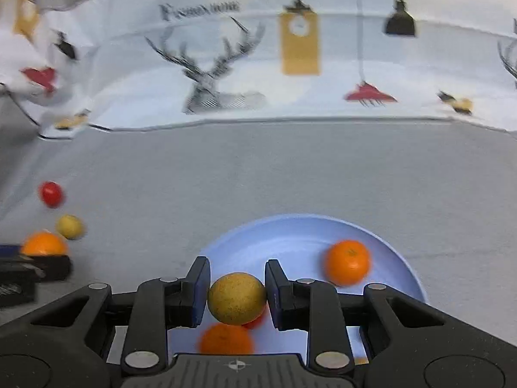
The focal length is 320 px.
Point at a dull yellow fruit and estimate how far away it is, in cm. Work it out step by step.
Position in the image: (237, 295)
Edge pixels: (236, 272), (236, 325)
Size in the image = 325 − 272 = 53 px
Real size ≈ 2.1 cm
Depth = focal length × real size ÷ size in the image = 320 × 2.1 ÷ 53 = 12.7 cm
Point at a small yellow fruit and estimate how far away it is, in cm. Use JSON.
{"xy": [69, 225], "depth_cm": 31.5}
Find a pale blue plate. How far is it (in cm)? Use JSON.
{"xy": [297, 240], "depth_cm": 28.7}
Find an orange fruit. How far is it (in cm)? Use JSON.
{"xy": [347, 260], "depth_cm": 24.4}
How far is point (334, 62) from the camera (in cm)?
49.1
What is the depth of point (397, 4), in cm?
41.4
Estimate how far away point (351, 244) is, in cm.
25.2
